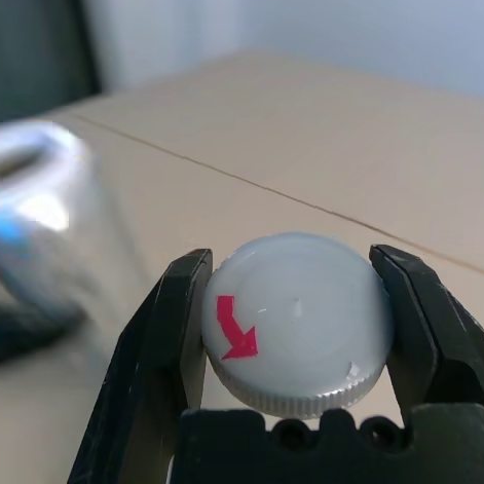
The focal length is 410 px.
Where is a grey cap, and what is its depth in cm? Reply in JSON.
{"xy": [296, 320], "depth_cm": 9.7}
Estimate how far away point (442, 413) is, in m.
0.062
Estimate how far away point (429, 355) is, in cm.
8.2
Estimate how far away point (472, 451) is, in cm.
5.7
